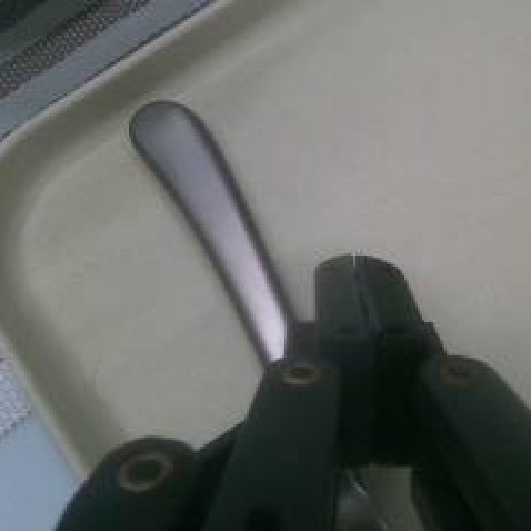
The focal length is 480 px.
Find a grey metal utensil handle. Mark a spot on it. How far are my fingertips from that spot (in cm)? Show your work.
Where the fingertips would meet: pixel (347, 298), depth ~ 11.4 cm
Grey metal utensil handle: pixel (169, 138), depth ~ 12.5 cm
Forward = object depth - fingertip depth = 12.5 - 11.4 = 1.1 cm
Right of the fingertips ~ -4.5 cm
Down from the fingertips ~ -4.1 cm
Straight-line distance = sqrt(forward**2 + right**2 + down**2) = sqrt(1.1**2 + (-4.5)**2 + (-4.1)**2) = 6.2 cm
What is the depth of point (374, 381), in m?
0.077
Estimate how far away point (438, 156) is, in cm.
12.8
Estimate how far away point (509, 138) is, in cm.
12.9
